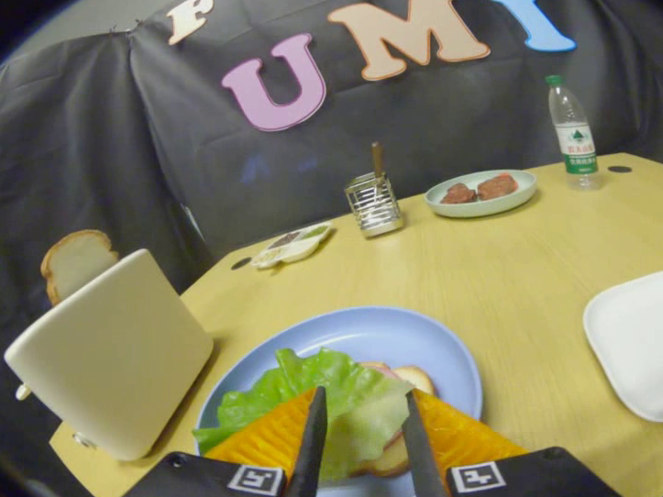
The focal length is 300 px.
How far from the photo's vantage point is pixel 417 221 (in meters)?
0.529

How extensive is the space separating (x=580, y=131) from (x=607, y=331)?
411 millimetres

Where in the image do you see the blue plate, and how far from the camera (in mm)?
(435, 347), 196 mm

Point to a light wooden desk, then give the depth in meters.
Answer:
(508, 281), 0.262 meters

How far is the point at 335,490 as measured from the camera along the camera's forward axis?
118 mm

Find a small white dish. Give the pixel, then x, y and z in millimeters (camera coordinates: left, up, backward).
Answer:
(292, 245), at (82, 9, -635)

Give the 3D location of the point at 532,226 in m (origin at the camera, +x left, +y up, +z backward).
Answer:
(-0.270, 0.040, -0.344)

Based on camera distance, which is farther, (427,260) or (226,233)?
(226,233)

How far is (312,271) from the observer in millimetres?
487

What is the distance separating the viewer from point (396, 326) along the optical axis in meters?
0.237

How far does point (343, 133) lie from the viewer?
0.795 m

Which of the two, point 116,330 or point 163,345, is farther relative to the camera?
point 163,345

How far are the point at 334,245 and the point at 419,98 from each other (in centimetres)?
52.5

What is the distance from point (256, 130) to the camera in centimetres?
85.0

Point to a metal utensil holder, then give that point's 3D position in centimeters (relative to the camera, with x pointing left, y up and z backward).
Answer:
(373,204), at (-7.3, 9.1, -52.2)

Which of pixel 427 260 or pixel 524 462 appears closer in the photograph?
pixel 524 462

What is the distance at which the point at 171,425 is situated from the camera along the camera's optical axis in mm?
231

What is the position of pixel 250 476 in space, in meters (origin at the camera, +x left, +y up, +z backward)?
(0.026, -0.072, -0.059)

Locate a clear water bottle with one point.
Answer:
(572, 135)

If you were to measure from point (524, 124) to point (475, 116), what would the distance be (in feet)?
0.475

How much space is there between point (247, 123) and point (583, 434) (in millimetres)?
1032

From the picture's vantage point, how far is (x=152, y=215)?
0.915m

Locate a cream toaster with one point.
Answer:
(115, 355)
